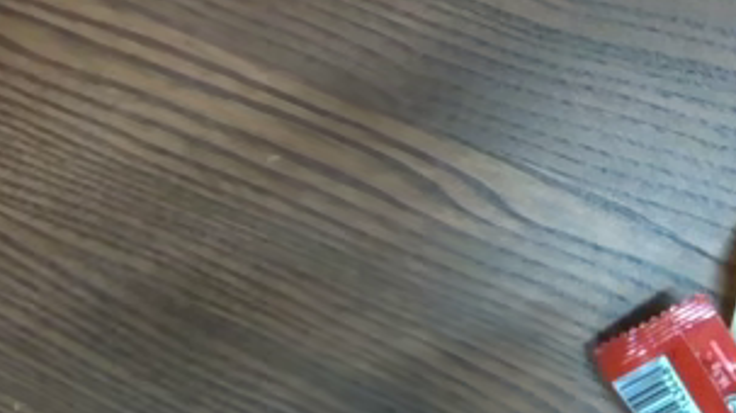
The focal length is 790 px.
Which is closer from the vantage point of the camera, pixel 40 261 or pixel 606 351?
pixel 606 351

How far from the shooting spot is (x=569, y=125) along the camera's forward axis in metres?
0.220

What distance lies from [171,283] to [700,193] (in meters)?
0.152

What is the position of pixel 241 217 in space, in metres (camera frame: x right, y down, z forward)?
(-0.035, 0.003, 0.228)

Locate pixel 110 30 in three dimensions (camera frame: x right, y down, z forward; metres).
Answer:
(-0.074, -0.051, 0.235)

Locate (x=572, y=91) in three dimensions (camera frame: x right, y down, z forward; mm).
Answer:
(58, -33, 220)

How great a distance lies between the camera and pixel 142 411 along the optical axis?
22.8cm

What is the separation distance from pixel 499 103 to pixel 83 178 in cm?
12.1

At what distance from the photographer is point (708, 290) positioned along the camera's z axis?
0.213 m

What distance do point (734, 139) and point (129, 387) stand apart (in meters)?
0.185

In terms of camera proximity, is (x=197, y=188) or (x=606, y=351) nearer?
(x=606, y=351)

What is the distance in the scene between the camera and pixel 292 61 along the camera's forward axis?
229 mm

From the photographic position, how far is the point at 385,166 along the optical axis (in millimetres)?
225

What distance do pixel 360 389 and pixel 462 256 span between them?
0.047m

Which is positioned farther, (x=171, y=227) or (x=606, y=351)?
(x=171, y=227)

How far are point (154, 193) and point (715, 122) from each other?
16.1cm

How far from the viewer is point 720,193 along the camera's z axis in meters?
0.215

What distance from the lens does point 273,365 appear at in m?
0.225

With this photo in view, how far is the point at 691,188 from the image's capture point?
0.707 ft

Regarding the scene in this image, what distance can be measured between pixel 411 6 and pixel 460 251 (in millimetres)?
72

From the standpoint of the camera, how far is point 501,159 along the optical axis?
0.726 ft
